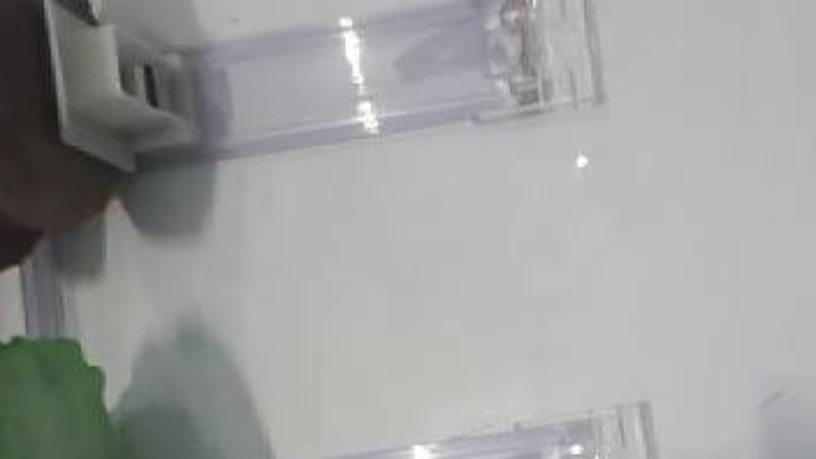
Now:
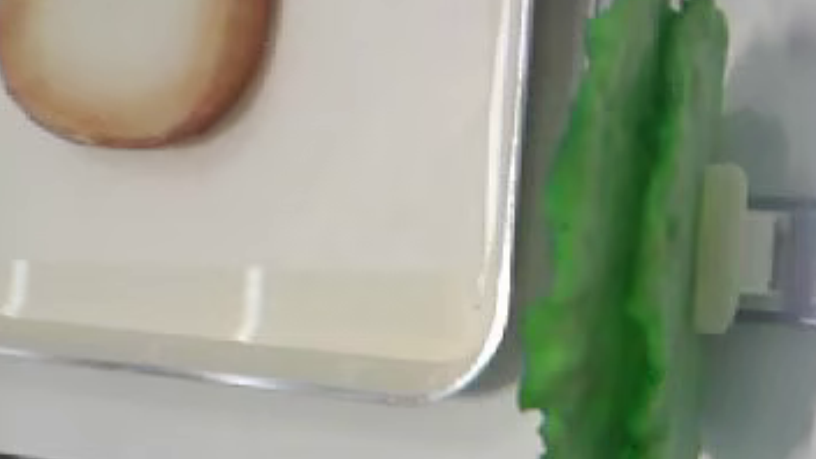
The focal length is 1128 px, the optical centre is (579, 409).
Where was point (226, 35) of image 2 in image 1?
out of view
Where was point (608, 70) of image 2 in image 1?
out of view
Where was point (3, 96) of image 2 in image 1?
out of view
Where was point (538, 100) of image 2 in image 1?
out of view
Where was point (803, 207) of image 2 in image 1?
out of view
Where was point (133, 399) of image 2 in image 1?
out of view
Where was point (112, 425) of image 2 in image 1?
out of view
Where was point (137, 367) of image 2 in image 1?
out of view
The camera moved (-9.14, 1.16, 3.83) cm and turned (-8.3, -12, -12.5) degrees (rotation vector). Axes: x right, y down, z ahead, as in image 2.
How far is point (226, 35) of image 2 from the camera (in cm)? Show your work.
Same point in image 1: out of view, so can't triangulate
Depth ≈ 34.0 cm
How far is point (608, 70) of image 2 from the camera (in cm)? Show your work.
Same point in image 1: out of view, so can't triangulate
Depth ≈ 19.8 cm
